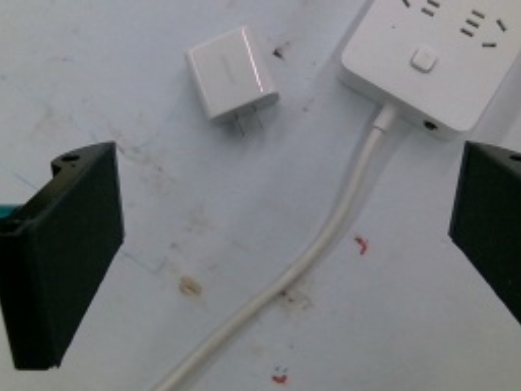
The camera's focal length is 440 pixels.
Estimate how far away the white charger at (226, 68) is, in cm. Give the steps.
True span ≈ 4.9 cm
Edges: (214, 40), (246, 112)
Apparent span = sqrt((246 - 214)^2 + (112 - 40)^2) = 79 px
Depth = focal length * true span / apparent span = 440 * 4.9 / 79 = 27.3 cm
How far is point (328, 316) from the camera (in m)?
0.272
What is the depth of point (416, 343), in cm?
26.4
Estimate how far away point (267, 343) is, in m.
0.274
